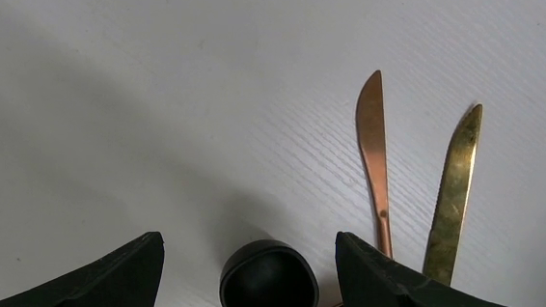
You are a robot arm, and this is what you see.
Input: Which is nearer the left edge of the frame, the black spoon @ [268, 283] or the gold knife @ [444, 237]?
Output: The black spoon.
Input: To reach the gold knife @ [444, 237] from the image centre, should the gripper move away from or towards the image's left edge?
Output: Away from.
